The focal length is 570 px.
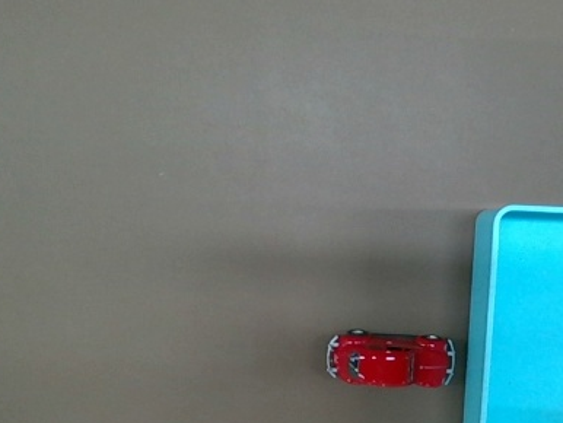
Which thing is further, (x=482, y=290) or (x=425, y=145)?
(x=425, y=145)

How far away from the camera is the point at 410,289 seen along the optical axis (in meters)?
0.509

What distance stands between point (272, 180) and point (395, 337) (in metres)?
0.181

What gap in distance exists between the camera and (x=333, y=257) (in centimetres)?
51.6

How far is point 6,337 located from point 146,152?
0.220m

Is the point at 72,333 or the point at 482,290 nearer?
the point at 482,290

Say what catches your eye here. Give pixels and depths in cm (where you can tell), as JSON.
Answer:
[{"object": "beetle", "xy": [387, 361], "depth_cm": 46.7}, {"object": "box", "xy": [499, 344]}]

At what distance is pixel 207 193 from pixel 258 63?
0.124 m

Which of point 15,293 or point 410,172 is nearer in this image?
point 410,172

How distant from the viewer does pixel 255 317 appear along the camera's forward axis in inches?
20.75

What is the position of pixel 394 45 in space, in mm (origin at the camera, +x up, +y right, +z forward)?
(145, 100, 501)

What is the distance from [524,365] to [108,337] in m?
0.392

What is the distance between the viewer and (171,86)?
0.526m

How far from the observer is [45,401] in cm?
55.4

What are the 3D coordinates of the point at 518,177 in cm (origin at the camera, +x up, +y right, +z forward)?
(3.2, 21.4, 49.2)

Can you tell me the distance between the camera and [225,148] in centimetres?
52.3

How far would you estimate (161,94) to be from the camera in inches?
20.76

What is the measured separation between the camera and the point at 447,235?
19.79 inches
